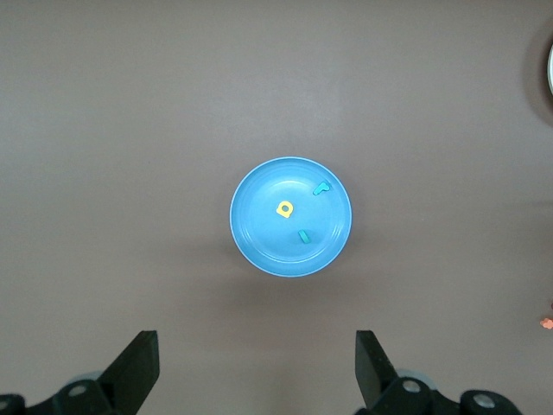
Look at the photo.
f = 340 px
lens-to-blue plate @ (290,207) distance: 21.9 inches
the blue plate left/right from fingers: Right 1.1 inches
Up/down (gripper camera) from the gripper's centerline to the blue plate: Up
